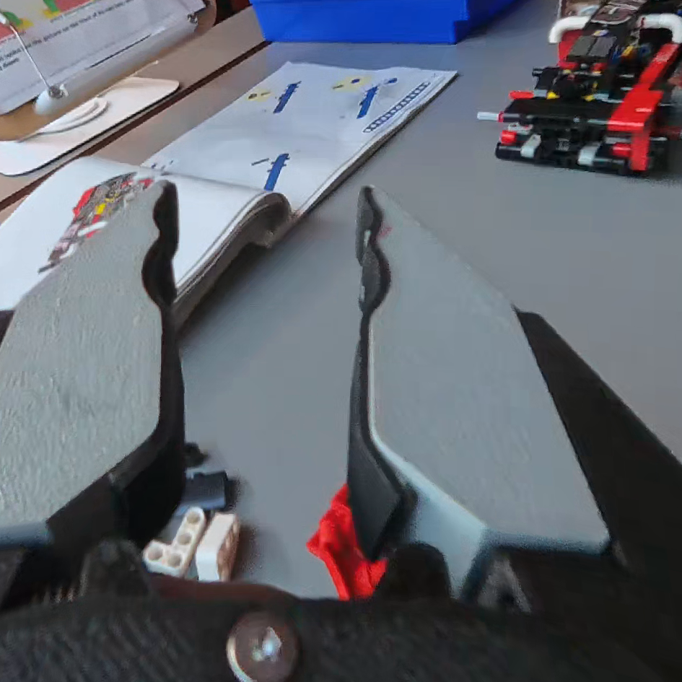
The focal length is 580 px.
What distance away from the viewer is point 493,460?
0.250ft

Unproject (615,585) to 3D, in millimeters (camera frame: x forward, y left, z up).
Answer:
(67, -26, -23)

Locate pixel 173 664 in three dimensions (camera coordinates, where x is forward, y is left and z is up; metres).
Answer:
(0.053, 0.015, -0.026)

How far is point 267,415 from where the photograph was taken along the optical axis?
26.8 cm

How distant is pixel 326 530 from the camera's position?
21.3 cm

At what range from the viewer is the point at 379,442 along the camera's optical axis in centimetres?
7.6

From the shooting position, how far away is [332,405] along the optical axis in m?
0.267

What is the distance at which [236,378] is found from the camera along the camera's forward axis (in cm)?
28.6

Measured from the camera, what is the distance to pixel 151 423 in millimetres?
75

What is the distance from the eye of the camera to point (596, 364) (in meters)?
0.262

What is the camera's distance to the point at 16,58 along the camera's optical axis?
1.424 feet

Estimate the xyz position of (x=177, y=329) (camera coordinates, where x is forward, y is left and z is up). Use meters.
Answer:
(0.311, 0.092, 0.009)
